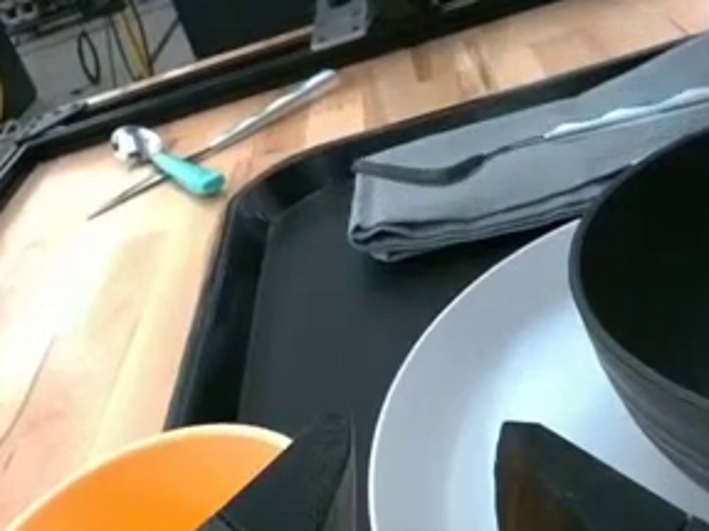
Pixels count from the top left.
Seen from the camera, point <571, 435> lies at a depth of 248 millimeters.
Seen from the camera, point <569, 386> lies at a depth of 264 millimeters.
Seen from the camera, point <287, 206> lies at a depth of 498 millimeters.
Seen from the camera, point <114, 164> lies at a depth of 664 millimeters.
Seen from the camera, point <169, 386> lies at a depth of 371 millimeters.
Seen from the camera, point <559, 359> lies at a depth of 277 millimeters.
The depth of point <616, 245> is 238 millimeters.
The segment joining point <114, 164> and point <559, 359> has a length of 486 millimeters.
